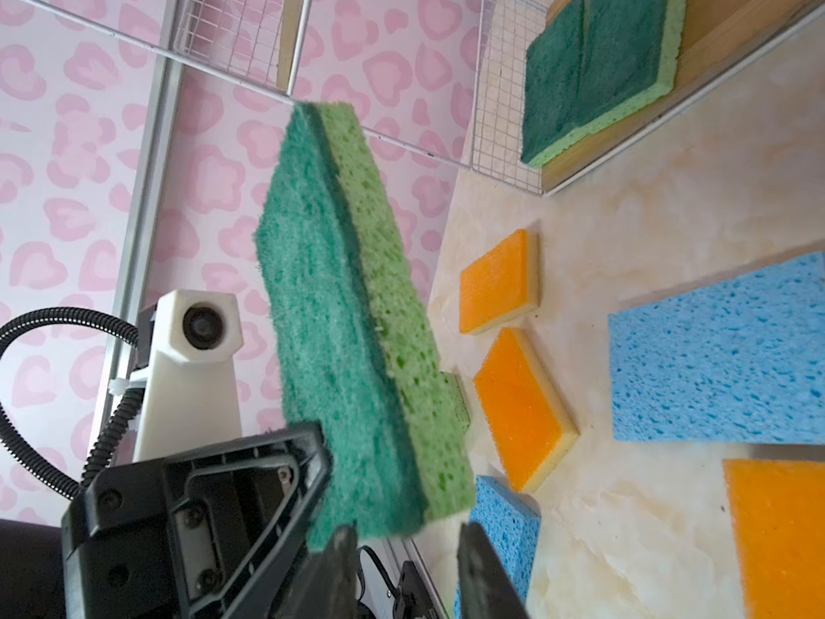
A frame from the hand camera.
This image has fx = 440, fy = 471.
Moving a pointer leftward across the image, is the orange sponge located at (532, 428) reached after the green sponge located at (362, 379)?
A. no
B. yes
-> A. no
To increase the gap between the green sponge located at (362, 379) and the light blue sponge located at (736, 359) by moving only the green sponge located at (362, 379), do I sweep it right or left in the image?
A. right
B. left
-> B. left
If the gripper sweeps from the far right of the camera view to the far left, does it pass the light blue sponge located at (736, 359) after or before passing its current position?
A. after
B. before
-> B. before
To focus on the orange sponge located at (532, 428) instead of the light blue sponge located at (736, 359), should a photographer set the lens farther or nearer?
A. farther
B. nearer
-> A. farther
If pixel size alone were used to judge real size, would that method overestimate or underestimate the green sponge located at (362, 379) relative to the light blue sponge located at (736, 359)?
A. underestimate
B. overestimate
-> B. overestimate
